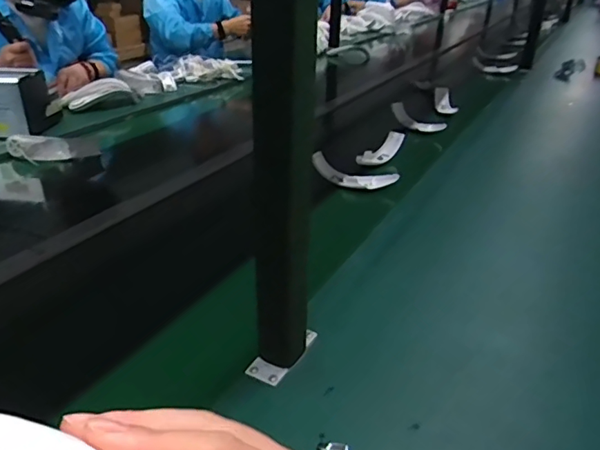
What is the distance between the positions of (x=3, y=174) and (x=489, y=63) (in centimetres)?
181.6

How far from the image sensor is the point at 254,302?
56.8cm

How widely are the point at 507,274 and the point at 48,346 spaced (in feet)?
2.842

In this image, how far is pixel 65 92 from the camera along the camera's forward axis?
154.1 cm

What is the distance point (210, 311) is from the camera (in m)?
0.583

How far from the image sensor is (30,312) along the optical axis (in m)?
0.580

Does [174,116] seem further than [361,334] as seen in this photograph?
Yes

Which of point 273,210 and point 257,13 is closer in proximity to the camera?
point 257,13

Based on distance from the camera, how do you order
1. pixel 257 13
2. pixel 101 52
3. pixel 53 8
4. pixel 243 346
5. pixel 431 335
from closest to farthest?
1. pixel 257 13
2. pixel 243 346
3. pixel 431 335
4. pixel 53 8
5. pixel 101 52

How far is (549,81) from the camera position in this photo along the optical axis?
195.2 cm

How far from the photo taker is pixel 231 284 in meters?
0.568

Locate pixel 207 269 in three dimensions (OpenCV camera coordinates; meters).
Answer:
(-0.104, 0.050, 0.574)

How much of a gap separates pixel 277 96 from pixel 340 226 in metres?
0.692

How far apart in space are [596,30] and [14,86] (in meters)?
2.228

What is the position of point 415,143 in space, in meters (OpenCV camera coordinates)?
(0.332, -0.232, 1.461)

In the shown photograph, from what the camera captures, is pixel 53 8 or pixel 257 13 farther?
pixel 53 8

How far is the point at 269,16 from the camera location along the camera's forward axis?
0.404 metres

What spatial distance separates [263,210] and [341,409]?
23.0 centimetres

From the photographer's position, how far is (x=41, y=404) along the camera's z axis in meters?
0.567

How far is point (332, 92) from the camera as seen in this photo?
8.745 ft

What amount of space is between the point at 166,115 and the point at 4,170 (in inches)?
40.00

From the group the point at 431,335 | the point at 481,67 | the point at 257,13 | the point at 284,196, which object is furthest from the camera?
the point at 481,67

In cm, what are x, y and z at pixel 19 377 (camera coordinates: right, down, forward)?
(-31.5, 17.1, 57.3)
